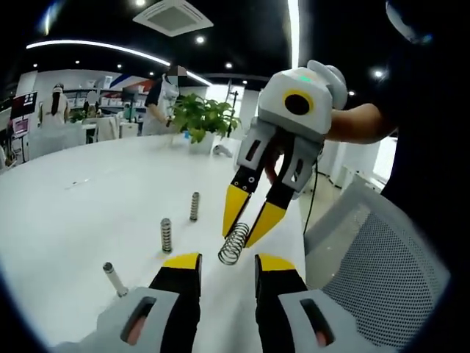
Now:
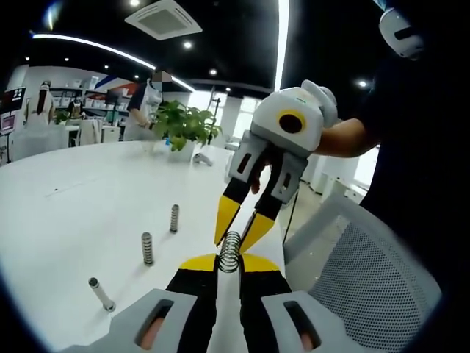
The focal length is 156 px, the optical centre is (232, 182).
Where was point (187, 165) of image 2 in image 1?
[207, 157]
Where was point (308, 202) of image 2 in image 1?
[327, 195]
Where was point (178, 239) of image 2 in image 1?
[197, 228]
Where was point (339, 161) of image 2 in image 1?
[359, 153]
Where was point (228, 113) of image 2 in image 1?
[246, 106]
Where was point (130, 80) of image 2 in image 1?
[145, 77]
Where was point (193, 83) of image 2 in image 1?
[209, 77]
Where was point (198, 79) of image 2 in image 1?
[214, 73]
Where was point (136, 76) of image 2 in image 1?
[151, 73]
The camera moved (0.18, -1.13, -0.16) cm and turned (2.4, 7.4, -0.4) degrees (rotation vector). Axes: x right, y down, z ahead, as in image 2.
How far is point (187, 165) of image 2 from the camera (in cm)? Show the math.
In image 1: (207, 157)
Lens distortion: small
With the camera's turn undone = (207, 157) rotated by (-2.4, -7.4, 0.4) degrees = (186, 163)
Disparity in y = 163 - 165 = -2 px, too small to triangulate
Estimated depth ~ 76.9 cm
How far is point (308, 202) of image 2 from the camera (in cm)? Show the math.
In image 1: (327, 195)
Lens distortion: too large to triangulate
Estimated depth ~ 336.3 cm
